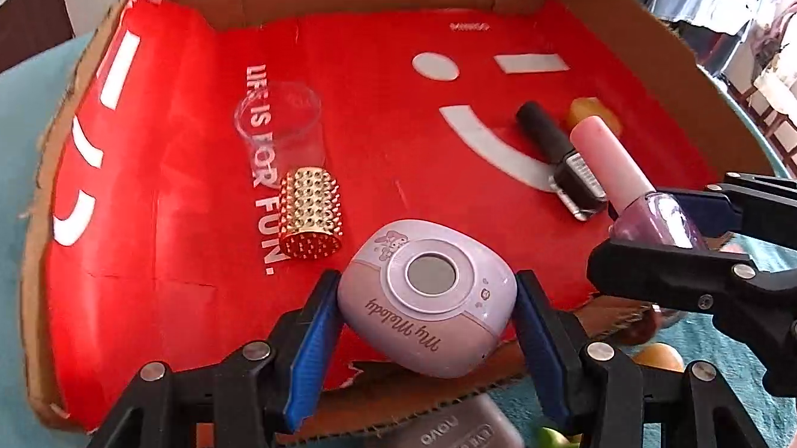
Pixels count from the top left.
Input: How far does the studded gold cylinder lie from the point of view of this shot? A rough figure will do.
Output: About 5 inches from the camera.
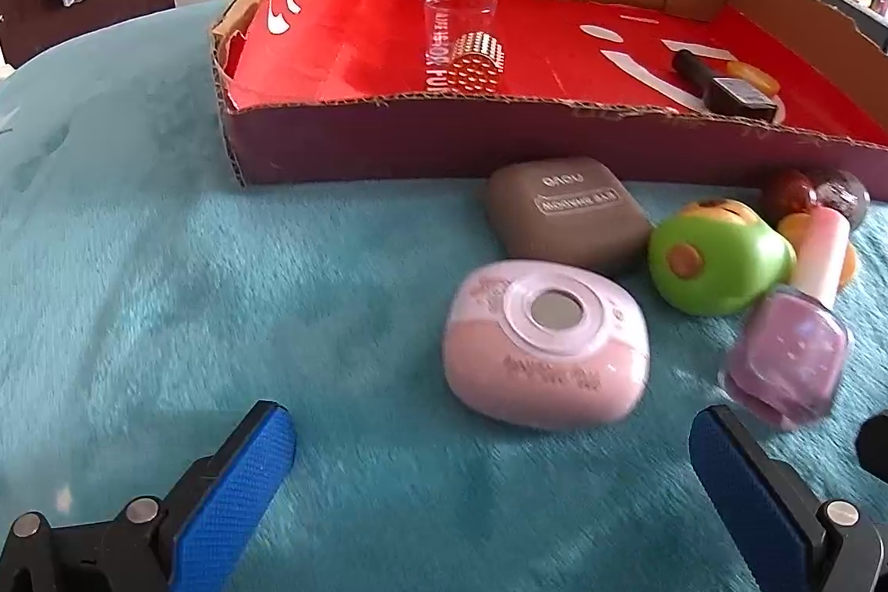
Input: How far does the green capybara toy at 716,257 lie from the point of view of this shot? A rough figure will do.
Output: About 5 inches from the camera.
